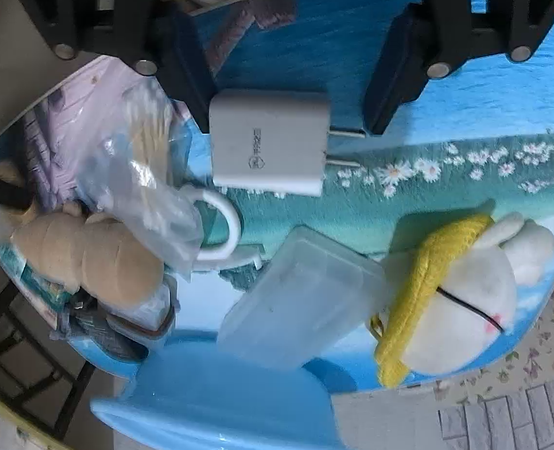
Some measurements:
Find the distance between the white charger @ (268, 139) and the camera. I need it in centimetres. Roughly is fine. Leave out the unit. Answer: 10
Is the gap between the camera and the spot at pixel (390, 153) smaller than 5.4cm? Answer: Nope
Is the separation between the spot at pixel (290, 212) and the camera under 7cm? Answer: Nope
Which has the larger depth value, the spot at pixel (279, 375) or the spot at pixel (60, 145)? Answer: spot at pixel (279, 375)
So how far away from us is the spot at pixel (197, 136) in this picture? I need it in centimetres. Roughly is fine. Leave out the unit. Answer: 13
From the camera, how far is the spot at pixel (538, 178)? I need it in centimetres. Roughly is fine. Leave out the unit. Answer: 12
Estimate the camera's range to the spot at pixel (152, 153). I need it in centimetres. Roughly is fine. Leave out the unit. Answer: 12
